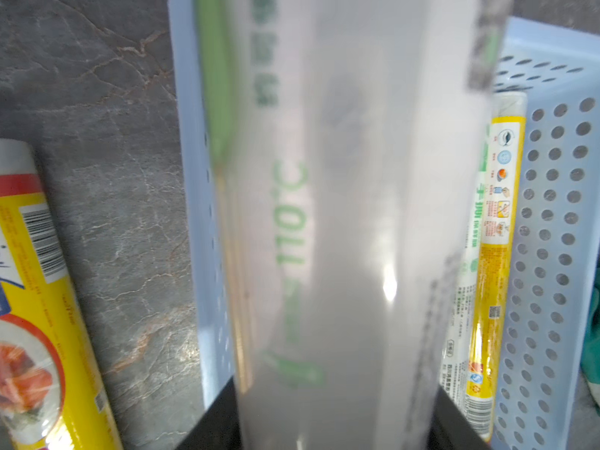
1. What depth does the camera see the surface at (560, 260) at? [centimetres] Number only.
17
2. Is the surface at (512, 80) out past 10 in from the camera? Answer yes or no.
no
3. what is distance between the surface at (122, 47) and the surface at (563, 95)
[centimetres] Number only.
29
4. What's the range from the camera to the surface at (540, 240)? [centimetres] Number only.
18
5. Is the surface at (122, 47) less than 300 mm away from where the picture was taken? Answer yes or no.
yes
